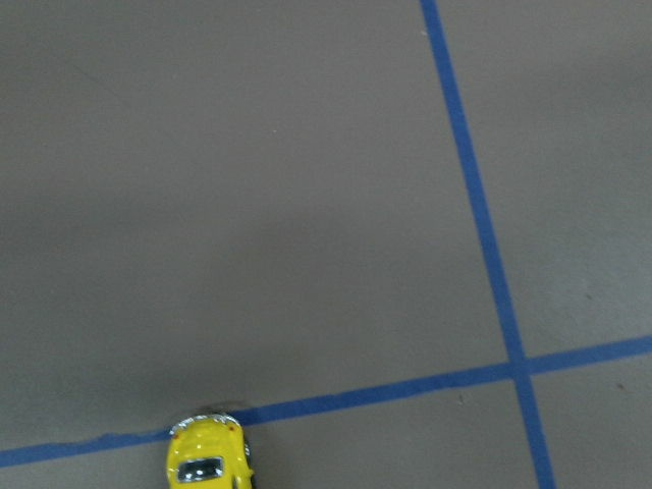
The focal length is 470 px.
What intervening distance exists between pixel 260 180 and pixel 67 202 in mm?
130

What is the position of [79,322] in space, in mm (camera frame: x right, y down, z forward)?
(-161, 52, 307)

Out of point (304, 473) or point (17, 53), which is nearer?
point (304, 473)

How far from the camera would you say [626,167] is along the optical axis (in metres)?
0.307

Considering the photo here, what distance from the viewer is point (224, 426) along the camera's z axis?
28.5cm

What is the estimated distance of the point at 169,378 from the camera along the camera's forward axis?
30.0 centimetres

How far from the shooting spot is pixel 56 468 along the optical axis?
297 millimetres

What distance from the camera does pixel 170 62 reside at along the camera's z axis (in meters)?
0.323

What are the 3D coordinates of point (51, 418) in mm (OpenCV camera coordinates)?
(-175, 112, 298)

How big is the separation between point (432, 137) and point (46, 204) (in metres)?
0.262

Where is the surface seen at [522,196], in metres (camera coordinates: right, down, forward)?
(0.127, -0.030, 0.306)

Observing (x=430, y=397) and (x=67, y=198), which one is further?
(x=67, y=198)

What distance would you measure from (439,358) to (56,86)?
316 mm

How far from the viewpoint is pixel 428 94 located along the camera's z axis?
12.41 inches

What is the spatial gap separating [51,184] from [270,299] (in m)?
0.167

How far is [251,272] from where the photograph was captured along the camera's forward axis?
0.306 metres

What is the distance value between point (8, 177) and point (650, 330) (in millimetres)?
432

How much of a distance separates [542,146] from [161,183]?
0.832ft

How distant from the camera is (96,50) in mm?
326

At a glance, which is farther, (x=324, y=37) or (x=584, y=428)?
(x=324, y=37)

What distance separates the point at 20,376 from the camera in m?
0.303
